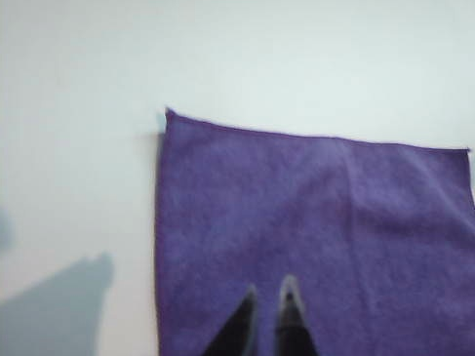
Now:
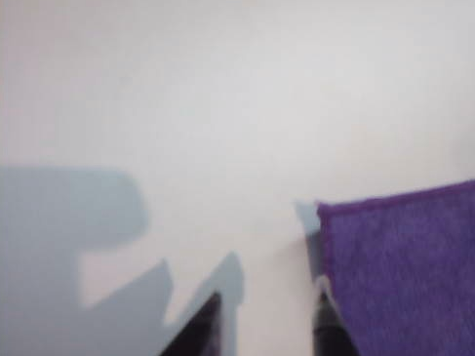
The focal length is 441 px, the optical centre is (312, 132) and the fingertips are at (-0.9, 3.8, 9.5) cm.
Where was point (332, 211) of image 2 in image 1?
[176, 117]
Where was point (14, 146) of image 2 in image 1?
out of view
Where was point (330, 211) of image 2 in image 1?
[175, 116]
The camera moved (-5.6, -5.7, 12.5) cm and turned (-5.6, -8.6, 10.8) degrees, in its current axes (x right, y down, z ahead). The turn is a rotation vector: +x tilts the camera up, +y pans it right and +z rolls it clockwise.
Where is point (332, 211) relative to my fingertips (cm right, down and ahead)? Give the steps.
In image 1: (176, 117)
Lens distortion: small
Corrected for the turn = (176, 117) rotated by (5.6, 8.6, -10.8) degrees = (241, 94)
Disparity in y = 94 - 211 = -117 px
Pixels from centre = 94 - 132 = -38 px
Depth = (focal length · move down - pixels from centre · move ahead) / disparity = (441 · (-5.7) - (-38) · 12.5) / (-117) = (-2513.7 - (-475)) / (-117) = -2038.7 / (-117) = 17.4 cm
Right of the camera = (x - centre x) · depth / focal length = (332 - 312) · 17.4 / 441 = 0.8 cm
Down from the camera = (y - centre y) · depth / focal length = (211 - 132) · 17.4 / 441 = 3.1 cm
Offset = (right, down, depth) - fingertips = (0.8, 3.1, 17.4) - (-0.9, 3.8, 9.5) = (1.7, -0.7, 7.9) cm
Between the fingers? no
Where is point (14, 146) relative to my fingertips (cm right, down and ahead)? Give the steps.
In image 1: out of view, so can't triangulate
Depth ≈ 15.8 cm
Right of the camera = (x - centre x) · depth / focal length = (14 - 312) · 15.8 / 441 = -10.7 cm
Down from the camera = (y - centre y) · depth / focal length = (146 - 132) · 15.8 / 441 = 0.5 cm
Offset = (right, down, depth) - fingertips = (-10.7, 0.5, 15.8) - (-0.9, 3.8, 9.5) = (-9.8, -3.3, 6.3) cm
Between the fingers? no
